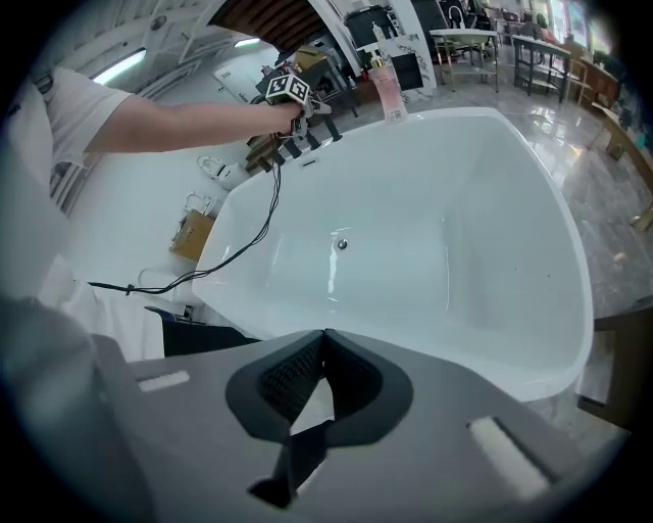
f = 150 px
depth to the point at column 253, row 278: 103.0 cm
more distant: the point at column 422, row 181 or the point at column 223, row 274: the point at column 223, row 274
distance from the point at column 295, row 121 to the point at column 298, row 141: 230.7 cm
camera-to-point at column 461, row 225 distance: 51.2 cm
